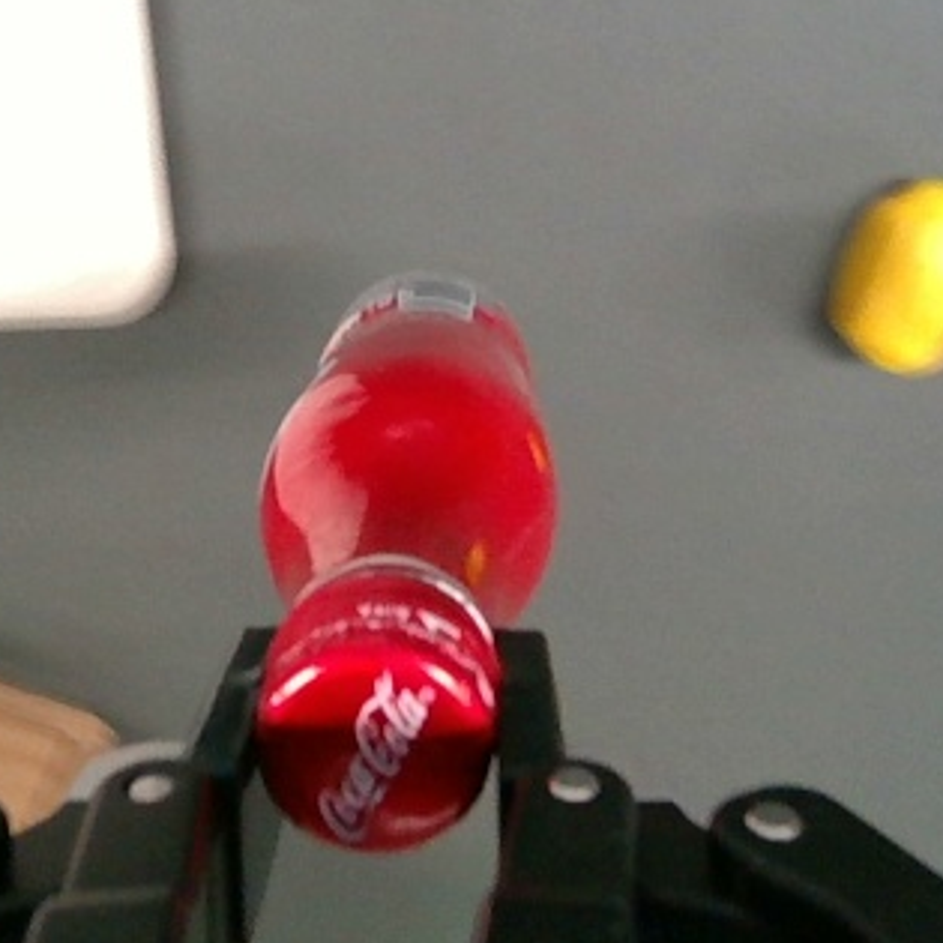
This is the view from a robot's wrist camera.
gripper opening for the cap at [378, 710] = 2.6 cm.
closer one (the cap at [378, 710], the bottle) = The cap.
